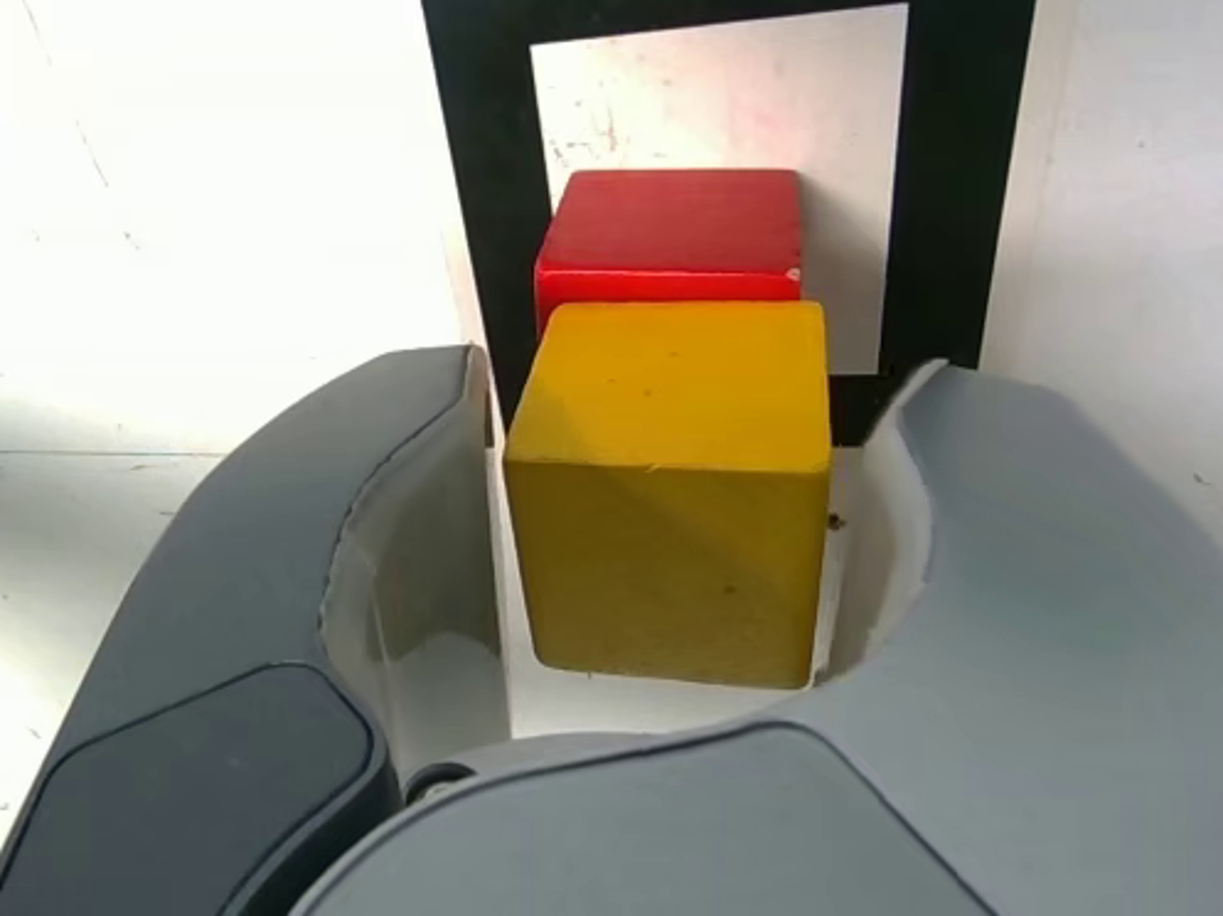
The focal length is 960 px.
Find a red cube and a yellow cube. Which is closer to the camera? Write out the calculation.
Red cube: at (641, 235), depth ≈ 15.5 cm
Yellow cube: at (668, 441), depth ≈ 11.6 cm
Depths: 11.6 < 15.5
Closer to the camera: yellow cube
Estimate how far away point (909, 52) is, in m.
0.155
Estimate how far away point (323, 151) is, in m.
0.189
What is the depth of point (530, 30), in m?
0.166
